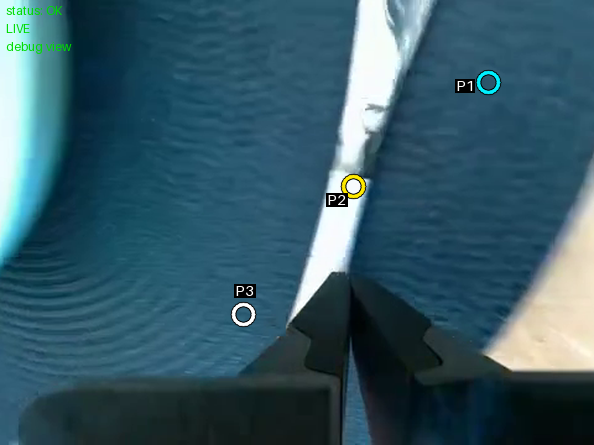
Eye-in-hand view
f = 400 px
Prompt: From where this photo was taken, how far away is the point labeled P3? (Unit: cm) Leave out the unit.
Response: 13.0

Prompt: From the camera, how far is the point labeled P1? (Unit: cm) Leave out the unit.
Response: 9.5

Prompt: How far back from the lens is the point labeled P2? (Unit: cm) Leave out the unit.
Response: 10.7

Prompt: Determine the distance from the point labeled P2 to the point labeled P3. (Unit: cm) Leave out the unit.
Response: 5.6

